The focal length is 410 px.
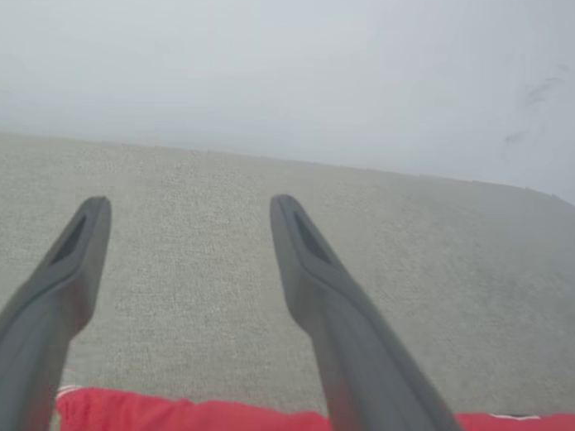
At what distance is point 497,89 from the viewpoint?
0.78m

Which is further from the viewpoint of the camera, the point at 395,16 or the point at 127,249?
the point at 395,16

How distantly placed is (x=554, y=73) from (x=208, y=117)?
632 millimetres

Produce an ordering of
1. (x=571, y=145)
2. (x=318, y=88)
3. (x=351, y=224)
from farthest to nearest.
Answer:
(x=571, y=145) > (x=318, y=88) > (x=351, y=224)

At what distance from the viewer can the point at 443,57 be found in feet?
2.30

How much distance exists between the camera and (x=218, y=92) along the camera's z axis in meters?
0.61

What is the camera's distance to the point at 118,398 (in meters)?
0.19

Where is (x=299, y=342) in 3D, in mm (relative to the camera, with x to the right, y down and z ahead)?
(7, 87, 296)

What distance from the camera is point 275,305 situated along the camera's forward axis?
31.3 centimetres

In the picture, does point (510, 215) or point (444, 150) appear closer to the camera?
point (510, 215)

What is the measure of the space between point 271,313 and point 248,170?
0.677 feet

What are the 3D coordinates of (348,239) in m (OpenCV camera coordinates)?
(0.056, 0.022, 0.413)

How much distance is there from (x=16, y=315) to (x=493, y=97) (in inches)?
33.98

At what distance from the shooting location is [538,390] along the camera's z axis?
1.118 ft

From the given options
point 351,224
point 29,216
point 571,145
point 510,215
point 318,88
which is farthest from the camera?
point 571,145

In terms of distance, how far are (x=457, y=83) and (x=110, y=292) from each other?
0.69 metres

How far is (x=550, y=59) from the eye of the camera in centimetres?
77.5

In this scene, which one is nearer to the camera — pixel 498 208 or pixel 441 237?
pixel 441 237

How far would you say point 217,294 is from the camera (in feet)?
0.99

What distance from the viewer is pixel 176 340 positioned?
0.861ft

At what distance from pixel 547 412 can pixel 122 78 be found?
0.58 m

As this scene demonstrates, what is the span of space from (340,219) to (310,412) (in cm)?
22.2

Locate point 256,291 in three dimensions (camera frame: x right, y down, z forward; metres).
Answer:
(-0.025, 0.058, 0.319)
